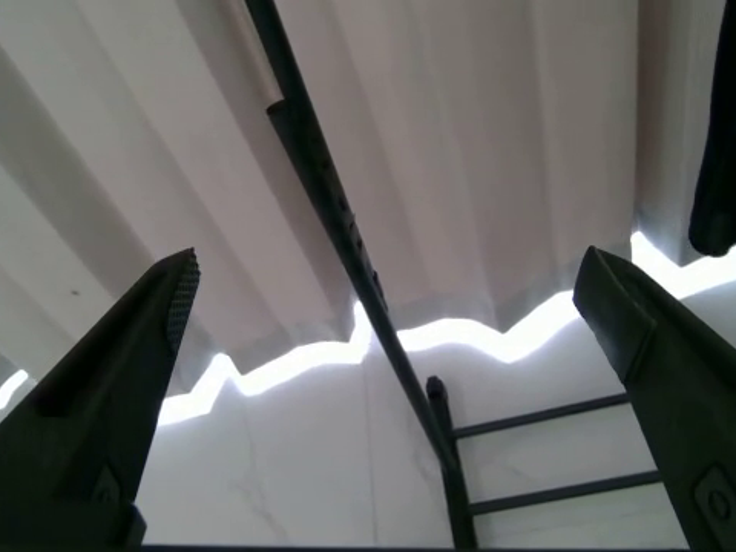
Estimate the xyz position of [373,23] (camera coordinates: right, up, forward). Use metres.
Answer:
(0.008, 0.372, 0.736)

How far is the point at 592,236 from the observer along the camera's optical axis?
100.3cm

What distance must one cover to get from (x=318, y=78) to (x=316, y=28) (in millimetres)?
74

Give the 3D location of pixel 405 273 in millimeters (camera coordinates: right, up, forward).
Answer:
(78, 4, 1061)

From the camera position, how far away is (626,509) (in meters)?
0.770

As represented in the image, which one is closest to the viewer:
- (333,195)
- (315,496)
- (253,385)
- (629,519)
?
(333,195)

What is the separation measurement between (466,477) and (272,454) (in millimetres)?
388

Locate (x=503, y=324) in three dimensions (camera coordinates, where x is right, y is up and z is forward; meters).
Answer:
(0.284, -0.102, 1.061)

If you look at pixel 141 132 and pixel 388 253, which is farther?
pixel 388 253

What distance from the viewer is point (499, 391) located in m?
0.963

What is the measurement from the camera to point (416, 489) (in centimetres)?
87.9

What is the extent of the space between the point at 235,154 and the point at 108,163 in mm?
218

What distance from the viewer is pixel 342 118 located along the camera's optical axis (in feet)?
2.742

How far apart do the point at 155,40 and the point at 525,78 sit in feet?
1.861

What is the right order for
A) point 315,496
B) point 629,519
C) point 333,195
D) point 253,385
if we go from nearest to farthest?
point 333,195
point 629,519
point 315,496
point 253,385

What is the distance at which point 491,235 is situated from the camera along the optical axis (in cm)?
96.8

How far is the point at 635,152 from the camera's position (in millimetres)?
910

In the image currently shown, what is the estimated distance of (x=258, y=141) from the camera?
0.851m

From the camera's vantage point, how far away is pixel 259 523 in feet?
2.994

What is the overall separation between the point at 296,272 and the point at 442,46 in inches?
20.07

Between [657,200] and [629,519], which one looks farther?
[657,200]

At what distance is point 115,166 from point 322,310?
0.506 meters

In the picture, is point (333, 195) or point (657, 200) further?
point (657, 200)
